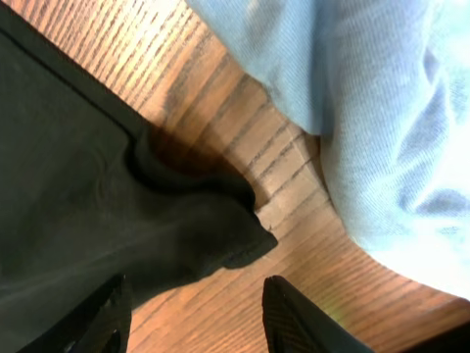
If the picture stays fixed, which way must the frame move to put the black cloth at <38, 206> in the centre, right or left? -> Left
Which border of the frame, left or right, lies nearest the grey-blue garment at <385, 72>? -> Right
